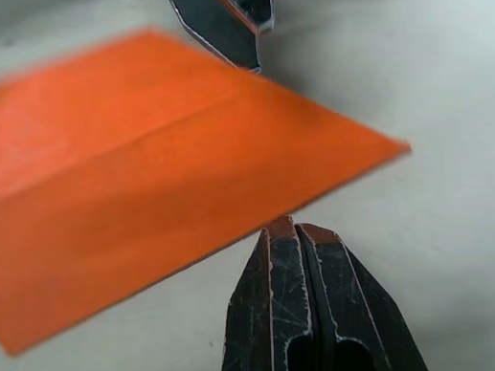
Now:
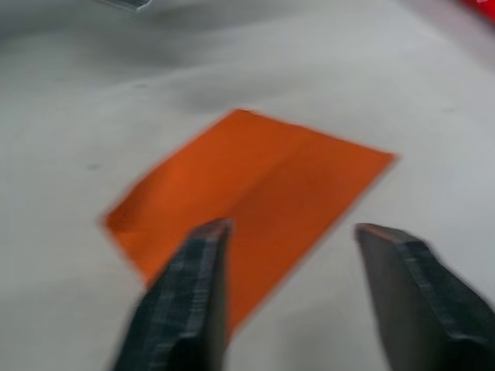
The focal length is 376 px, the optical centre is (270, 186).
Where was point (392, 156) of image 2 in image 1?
moved
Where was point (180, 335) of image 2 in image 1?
on the gripper
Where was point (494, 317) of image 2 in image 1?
on the gripper
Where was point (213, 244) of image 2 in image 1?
on the gripper
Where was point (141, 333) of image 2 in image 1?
on the gripper
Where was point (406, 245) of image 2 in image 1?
on the gripper
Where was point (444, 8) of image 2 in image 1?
out of view
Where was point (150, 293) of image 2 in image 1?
on the gripper
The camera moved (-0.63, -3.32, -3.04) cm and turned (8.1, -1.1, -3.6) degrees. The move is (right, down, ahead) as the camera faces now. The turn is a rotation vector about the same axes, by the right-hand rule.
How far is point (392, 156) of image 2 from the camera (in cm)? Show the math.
Same point in image 1: it moved, so can't triangulate
Depth by eye ~ 18.8 cm
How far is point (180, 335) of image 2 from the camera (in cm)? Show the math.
Same point in image 1: it moves with the camera, so can't triangulate
Depth by eye ~ 5.8 cm
